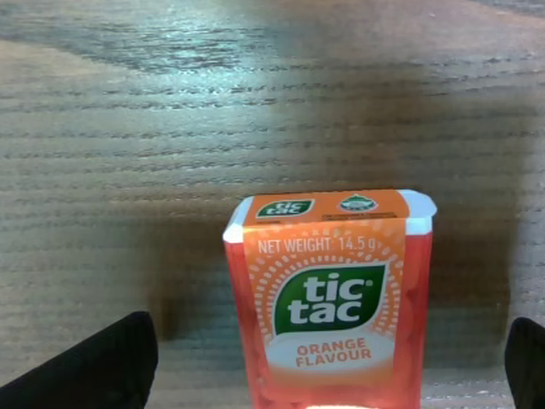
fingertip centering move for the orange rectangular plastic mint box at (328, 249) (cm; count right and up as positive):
(0.1, 3.1)
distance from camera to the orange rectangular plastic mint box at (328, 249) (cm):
7.6
